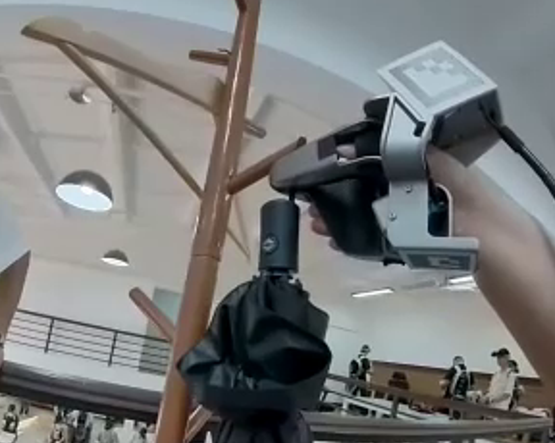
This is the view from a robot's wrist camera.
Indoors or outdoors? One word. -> Indoors
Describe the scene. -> A hand wearing a gripper device with square printed markers reaches toward a brown wooden rack, where a black umbrella hangs. Behind it is a large room with a white ceiling, round hanging lamps and railings. Several people are visible in the background.
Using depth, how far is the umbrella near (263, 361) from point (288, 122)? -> Roughly 3435 millimeters.
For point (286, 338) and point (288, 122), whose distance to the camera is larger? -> Point (288, 122).
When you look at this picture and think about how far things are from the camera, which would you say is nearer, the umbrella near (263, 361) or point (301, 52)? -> The umbrella near (263, 361).
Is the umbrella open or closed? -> Closed
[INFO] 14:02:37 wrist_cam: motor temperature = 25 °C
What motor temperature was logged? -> The logged motor temperature was 25 °C.
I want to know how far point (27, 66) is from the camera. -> Roughly 2240 millimeters.
